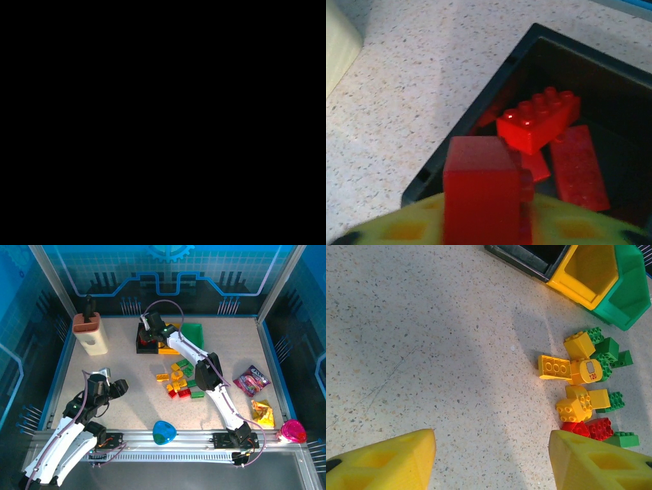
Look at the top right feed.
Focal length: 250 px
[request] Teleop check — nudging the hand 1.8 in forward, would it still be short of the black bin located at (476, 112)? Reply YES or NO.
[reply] YES
